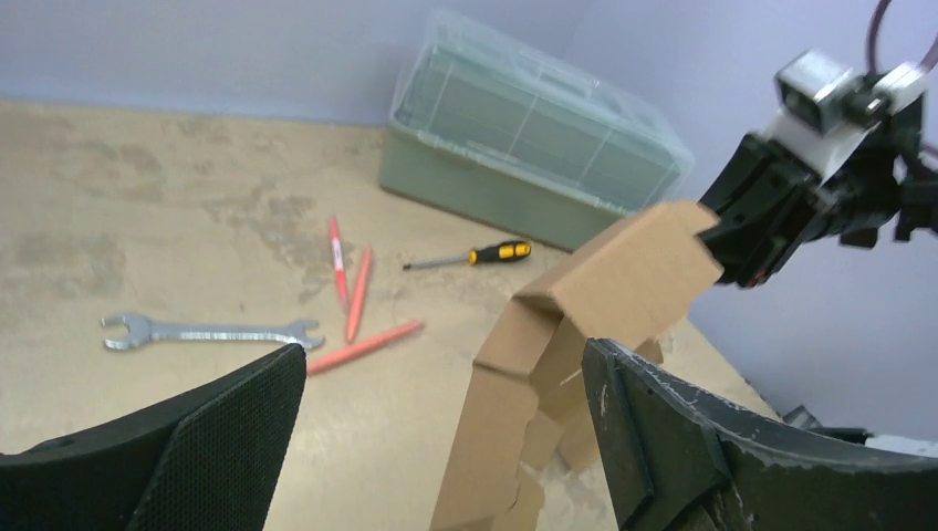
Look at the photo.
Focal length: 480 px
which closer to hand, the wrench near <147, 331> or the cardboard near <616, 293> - The cardboard
